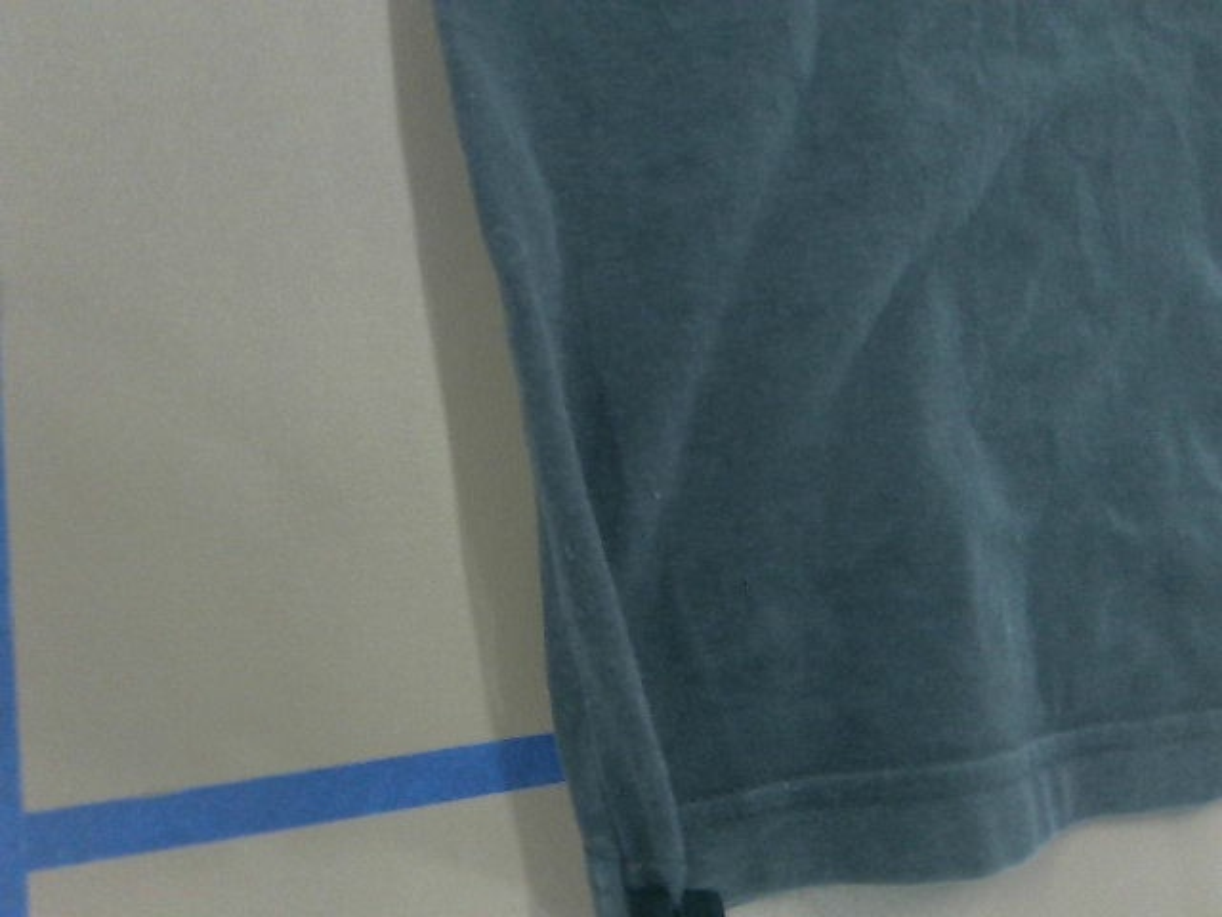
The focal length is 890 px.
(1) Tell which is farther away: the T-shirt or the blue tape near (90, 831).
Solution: the T-shirt
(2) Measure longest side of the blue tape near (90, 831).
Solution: around 3.7 inches
